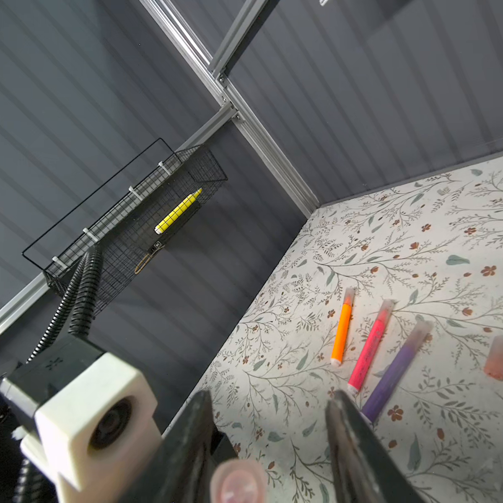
(1) Suppose a camera move to centre the loose cap at <500, 357> is too large. Which side of centre will the loose cap at <500, 357> end up on, right or left?
Solution: left
(2) To start with the leftmost of the two items in the image, which should the arm pick up, the orange pen at <343, 332> or the loose cap at <500, 357>?
Solution: the orange pen
(3) Which border of the image, left or right, is nearer to the orange pen at <343, 332>?
Solution: right
